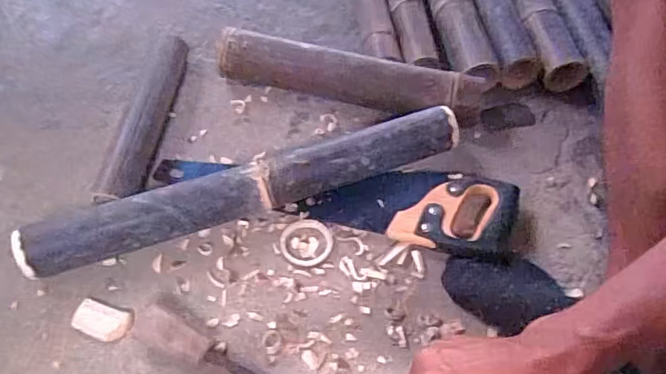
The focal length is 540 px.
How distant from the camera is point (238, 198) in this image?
637 mm

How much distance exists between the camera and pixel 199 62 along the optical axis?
83.4 cm

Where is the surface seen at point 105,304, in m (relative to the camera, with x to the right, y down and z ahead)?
(-0.256, 0.133, 0.608)

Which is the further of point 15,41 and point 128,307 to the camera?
point 15,41

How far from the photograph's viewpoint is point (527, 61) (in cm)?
75.6

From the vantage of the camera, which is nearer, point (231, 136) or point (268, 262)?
point (268, 262)

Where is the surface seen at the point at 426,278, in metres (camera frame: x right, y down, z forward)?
(0.110, 0.108, 0.636)

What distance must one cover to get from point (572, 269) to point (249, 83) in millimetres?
511

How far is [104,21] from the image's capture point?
0.869 m

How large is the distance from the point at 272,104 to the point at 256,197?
204mm

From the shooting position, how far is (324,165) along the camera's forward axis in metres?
0.654

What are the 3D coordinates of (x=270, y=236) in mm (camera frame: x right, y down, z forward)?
(-78, 61, 670)

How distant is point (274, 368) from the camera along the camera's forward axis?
576 mm

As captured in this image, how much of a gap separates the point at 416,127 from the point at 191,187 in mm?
284

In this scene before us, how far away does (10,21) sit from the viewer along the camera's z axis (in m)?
0.871

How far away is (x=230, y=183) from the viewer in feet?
2.075

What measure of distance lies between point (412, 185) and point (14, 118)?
1.895 ft

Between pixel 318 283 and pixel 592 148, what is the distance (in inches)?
16.51

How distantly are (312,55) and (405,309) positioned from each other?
37.2 centimetres

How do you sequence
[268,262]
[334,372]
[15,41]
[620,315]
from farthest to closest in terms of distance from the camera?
[15,41]
[268,262]
[334,372]
[620,315]

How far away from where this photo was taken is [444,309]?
0.612 metres

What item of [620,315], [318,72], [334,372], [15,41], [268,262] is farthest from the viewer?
[15,41]

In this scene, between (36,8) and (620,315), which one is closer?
(620,315)
